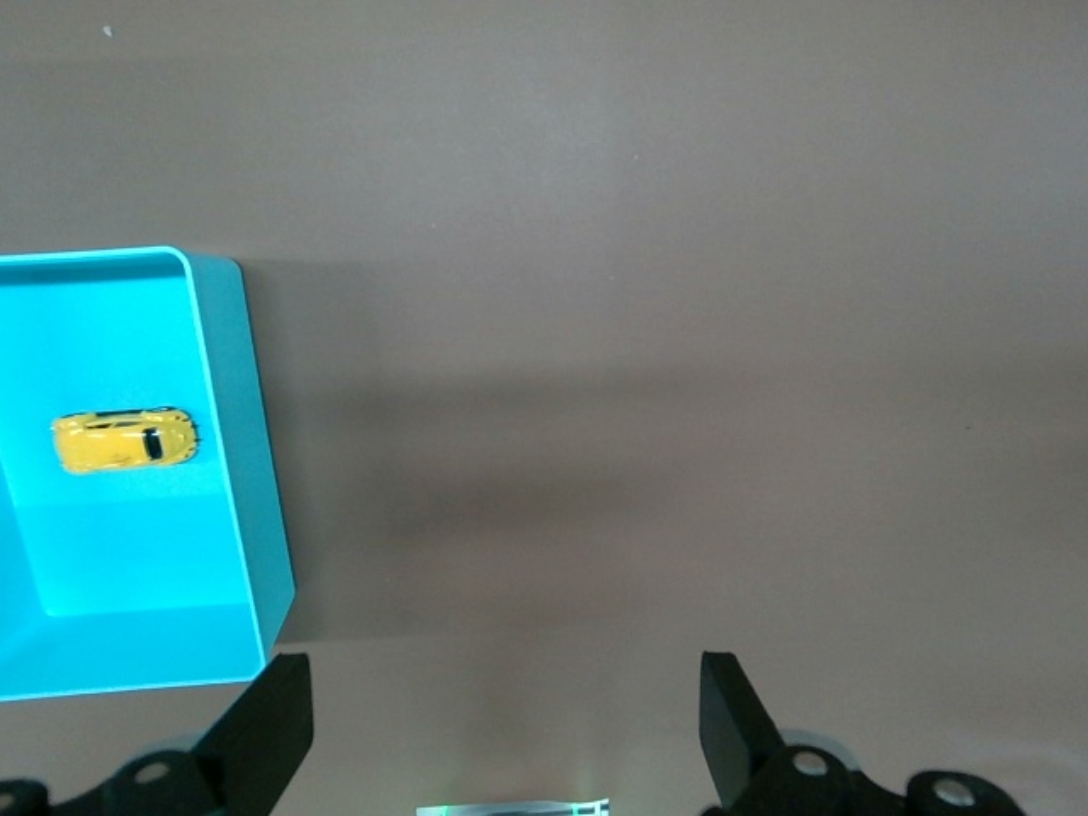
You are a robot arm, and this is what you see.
Query: Does the yellow beetle car surpass 1 inch in width?
[A] No [B] Yes
Result: B
Query: Measure the turquoise bin located at [145, 578] to the yellow beetle car located at [99, 441], straight line.
[A] 12.7 inches [B] 5.9 inches
Result: B
